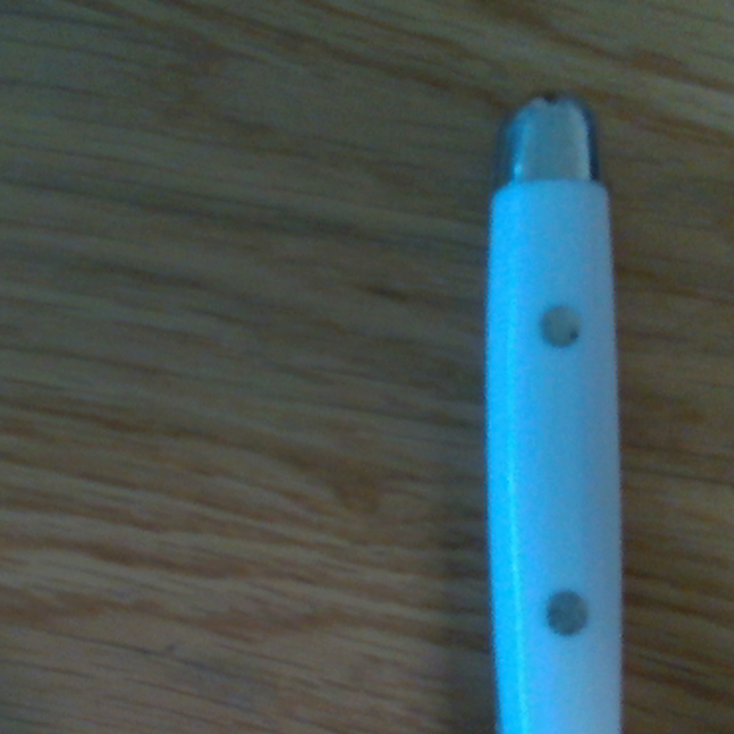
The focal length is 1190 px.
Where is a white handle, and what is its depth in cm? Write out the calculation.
Position in the image: (555, 486)
Endpoints: (488, 504), (621, 502)
Size in the image = sqrt((621 - 488)**2 + (504 - 502)**2) = 133 px
True size ~ 1.5 cm
Distance from the camera = focal length * true size / size in the image = 1190 * 1.5 / 133 = 13.4 cm
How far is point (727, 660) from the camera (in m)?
0.153
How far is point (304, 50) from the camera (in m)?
0.169
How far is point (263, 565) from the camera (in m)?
0.156
